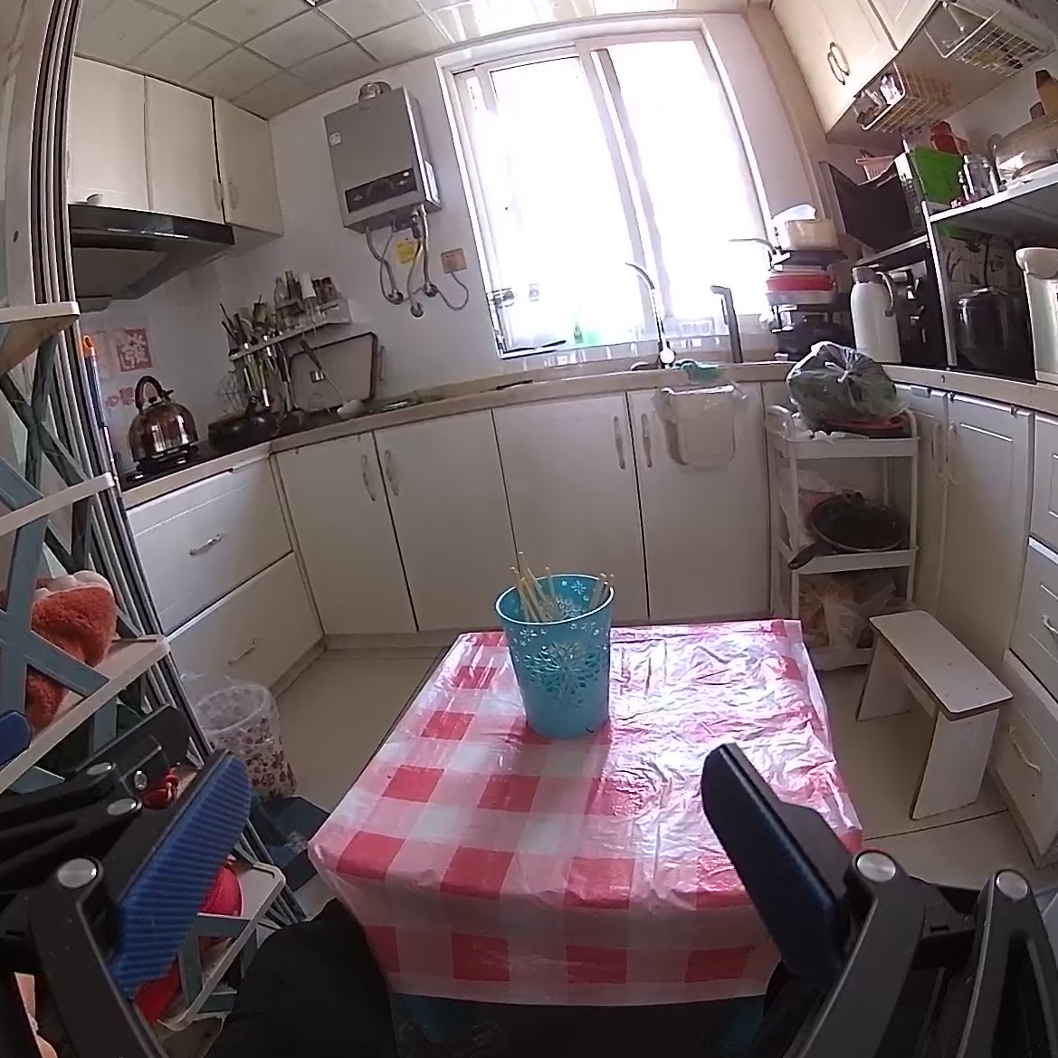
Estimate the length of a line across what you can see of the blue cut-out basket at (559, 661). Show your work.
True size ≈ 19.2 cm
Edges: (547, 577), (591, 731)
Size in pixels = √((591 - 547)² + (731 - 577)²) = 160 px
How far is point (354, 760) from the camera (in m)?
1.375
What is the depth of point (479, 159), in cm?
166.1
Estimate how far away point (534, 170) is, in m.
1.637
